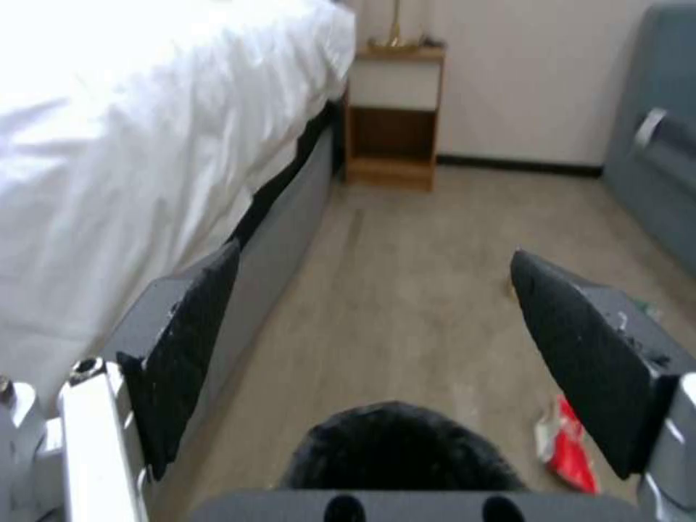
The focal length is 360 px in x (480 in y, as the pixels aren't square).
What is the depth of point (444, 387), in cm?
79.4
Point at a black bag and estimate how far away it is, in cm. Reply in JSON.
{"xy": [396, 453], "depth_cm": 39.2}
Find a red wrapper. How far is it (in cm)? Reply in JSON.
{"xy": [568, 449], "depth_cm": 64.2}
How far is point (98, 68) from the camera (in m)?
0.375
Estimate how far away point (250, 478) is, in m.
0.641
